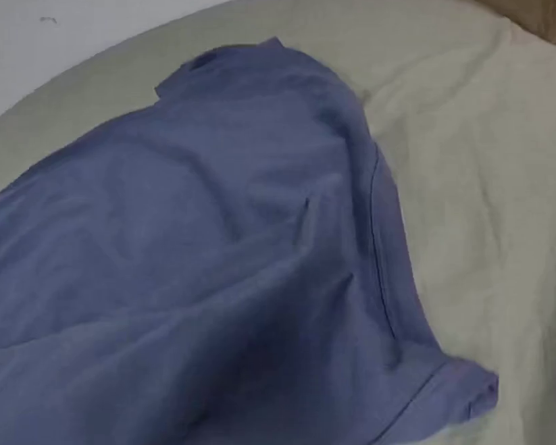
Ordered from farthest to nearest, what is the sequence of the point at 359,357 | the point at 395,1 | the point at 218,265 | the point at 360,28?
1. the point at 395,1
2. the point at 360,28
3. the point at 218,265
4. the point at 359,357

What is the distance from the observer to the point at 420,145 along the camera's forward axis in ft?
0.868

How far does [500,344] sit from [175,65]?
0.565 m

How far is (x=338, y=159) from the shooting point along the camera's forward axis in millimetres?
268

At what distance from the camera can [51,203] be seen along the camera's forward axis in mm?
354

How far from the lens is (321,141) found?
0.939 ft

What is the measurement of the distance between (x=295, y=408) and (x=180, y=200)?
7.15 inches

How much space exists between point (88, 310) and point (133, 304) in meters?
0.038

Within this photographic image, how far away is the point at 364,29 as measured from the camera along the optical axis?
479mm

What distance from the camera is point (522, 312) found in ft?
0.513

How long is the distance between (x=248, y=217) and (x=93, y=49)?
3.193 ft

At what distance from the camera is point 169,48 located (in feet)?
2.153

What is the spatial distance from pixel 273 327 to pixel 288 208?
8.4 cm

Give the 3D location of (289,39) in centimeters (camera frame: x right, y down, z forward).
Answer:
(0.6, -25.2, 50.2)

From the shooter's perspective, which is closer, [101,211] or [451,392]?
[451,392]

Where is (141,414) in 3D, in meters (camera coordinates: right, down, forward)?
(-0.075, 0.094, 0.177)

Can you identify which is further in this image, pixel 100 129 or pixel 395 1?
pixel 395 1

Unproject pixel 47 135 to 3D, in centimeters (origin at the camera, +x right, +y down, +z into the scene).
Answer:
(-36.3, -15.8, 55.0)

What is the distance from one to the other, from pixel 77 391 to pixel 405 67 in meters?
0.391

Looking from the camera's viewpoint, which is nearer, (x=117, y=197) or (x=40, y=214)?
(x=117, y=197)

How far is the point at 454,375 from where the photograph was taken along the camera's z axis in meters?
0.140

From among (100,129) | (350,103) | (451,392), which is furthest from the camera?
(100,129)

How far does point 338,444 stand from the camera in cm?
13.8
